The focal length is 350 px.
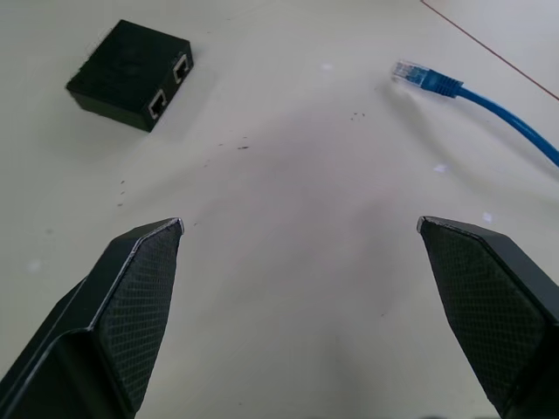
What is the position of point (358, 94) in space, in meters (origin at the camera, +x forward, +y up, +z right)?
(0.207, 0.069, 0.050)

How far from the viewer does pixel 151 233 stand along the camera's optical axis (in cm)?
8.0

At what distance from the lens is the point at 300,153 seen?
0.612 feet

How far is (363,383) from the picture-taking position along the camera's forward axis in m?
0.12

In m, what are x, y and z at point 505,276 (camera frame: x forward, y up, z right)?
(0.066, -0.013, 0.044)

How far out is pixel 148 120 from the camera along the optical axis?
18.2cm

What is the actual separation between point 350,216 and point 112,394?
0.13m

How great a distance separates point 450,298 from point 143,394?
7.4 centimetres

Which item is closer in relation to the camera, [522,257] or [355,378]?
[522,257]

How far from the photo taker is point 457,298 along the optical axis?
8.2 centimetres

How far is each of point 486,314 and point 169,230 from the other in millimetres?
76

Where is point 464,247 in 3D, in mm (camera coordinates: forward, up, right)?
(79, -9, 44)

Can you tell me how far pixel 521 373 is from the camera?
0.06m

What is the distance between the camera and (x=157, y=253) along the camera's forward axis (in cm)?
8.1

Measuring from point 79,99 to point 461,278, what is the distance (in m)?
0.19

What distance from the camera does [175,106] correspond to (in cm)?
19.6

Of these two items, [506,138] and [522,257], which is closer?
[522,257]

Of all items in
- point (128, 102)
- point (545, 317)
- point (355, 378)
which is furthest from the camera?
point (128, 102)

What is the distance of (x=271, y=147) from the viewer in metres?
0.19

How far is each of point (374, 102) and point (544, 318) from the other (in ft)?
0.55

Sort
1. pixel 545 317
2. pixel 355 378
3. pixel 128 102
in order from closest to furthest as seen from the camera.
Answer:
pixel 545 317 < pixel 355 378 < pixel 128 102

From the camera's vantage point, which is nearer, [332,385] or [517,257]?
[517,257]
